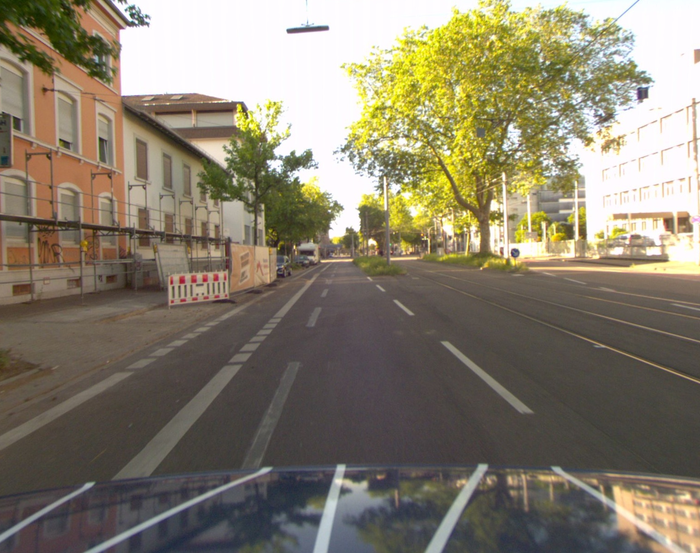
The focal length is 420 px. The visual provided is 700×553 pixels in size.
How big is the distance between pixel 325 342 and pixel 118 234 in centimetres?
1261

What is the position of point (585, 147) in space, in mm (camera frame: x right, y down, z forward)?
(17693, -9782, 31584)

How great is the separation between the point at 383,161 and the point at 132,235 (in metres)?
23.4

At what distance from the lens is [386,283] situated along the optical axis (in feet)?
67.1

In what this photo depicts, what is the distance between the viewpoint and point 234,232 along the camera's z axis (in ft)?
125

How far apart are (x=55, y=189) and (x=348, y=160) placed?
28.4m

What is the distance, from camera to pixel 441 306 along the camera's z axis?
39.3 feet

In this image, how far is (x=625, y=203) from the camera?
228 ft

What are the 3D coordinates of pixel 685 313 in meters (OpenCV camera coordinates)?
(7.59, 0.83, 9.73)

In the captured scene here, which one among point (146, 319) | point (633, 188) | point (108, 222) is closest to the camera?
point (146, 319)

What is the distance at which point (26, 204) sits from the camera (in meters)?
12.1

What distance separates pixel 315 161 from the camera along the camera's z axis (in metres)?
22.9

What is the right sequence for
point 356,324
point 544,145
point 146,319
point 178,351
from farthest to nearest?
1. point 544,145
2. point 146,319
3. point 356,324
4. point 178,351

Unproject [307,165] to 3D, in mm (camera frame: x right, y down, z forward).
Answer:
(-2349, -6022, 22320)

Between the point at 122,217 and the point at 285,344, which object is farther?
the point at 122,217

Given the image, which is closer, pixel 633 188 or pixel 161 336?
pixel 161 336

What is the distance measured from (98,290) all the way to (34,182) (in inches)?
181

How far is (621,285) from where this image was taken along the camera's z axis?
16.1 m

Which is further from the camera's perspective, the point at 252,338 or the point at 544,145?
the point at 544,145

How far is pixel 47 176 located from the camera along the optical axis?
13.1 metres

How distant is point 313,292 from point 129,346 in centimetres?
973

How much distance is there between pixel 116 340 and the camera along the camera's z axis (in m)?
8.37

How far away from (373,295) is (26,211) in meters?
11.2
